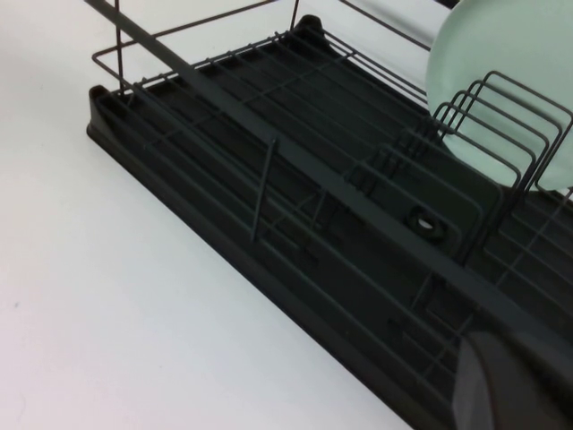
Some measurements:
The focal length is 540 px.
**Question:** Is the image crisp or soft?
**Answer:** The image is rather soft and a bit grainy.

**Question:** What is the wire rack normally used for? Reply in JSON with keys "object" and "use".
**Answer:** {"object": "wire rack", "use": "holding washed dishes while they dry"}

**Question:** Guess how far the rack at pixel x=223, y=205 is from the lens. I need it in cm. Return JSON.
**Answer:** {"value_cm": 38.8}

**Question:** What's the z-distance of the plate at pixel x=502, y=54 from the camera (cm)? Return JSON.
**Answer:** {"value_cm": 48.3}

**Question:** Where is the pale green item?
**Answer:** in the black rack

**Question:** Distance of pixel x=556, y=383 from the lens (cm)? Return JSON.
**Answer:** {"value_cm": 9.3}

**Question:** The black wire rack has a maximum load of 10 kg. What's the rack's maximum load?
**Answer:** 10 kg

